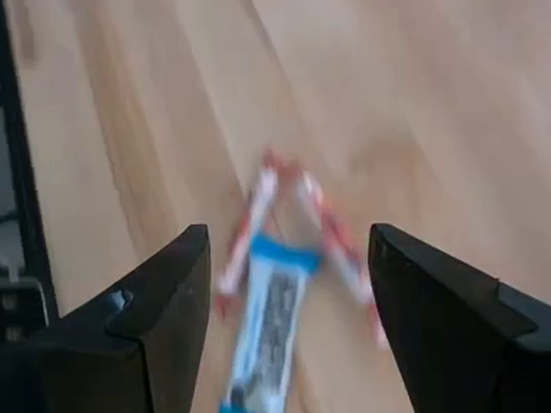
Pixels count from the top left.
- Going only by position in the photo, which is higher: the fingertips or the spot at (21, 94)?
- The spot at (21, 94) is higher in the photo.
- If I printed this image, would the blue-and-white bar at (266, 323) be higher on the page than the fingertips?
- No.
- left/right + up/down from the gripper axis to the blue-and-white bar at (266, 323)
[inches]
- Pointing the fingers straight at the blue-and-white bar at (266, 323) calls for a shift of 0.3 inches to the left and 3.2 inches down.
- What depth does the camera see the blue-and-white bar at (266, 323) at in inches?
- Looking through the camera, the blue-and-white bar at (266, 323) is about 8.2 inches away.
